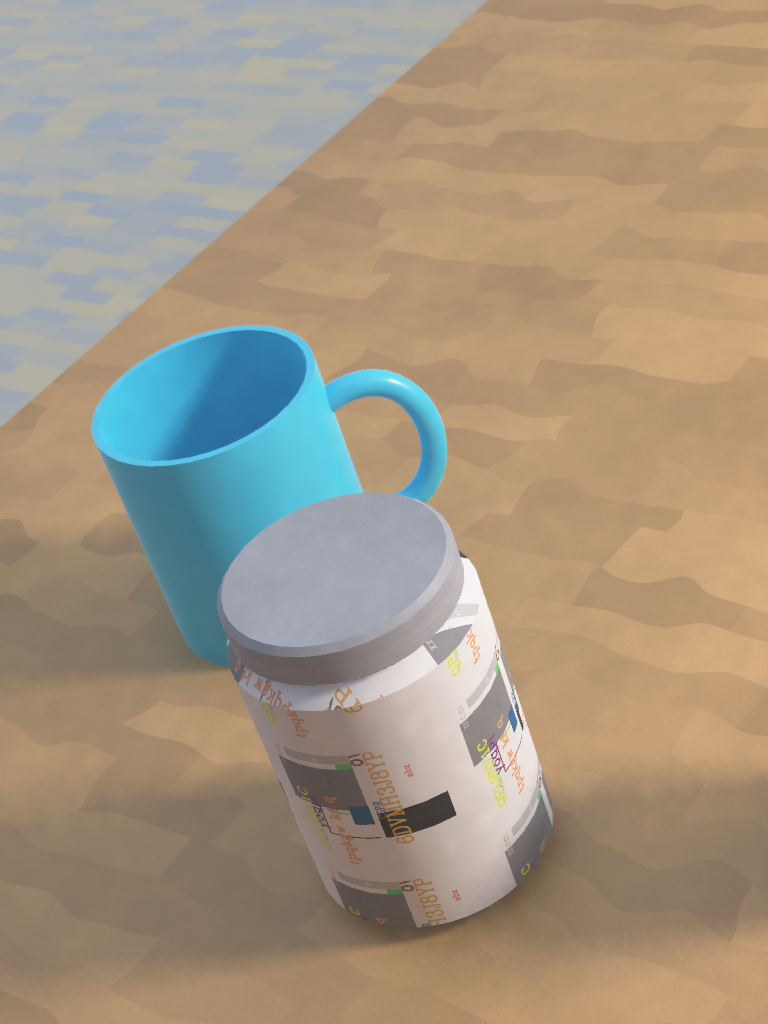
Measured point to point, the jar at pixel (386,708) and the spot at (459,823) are 53 mm apart.
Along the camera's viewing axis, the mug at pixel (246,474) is 710 mm out.
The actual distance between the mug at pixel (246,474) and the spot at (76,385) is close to 278 mm.
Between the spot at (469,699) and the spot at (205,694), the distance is 190 mm.
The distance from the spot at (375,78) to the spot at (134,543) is 2237 mm.
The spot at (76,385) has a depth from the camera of 965 mm.
